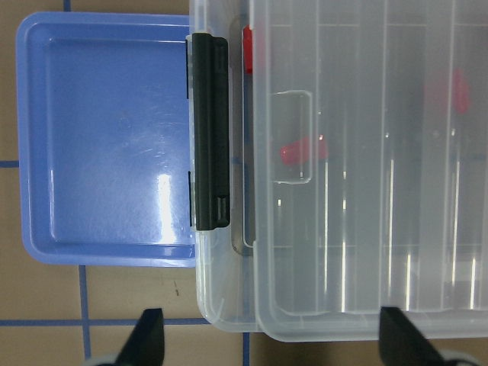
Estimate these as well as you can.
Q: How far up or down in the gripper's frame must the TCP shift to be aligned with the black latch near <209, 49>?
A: Go 16.1 centimetres up.
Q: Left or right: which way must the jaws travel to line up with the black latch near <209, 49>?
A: From what I can see, left.
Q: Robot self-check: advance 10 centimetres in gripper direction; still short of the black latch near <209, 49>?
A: yes
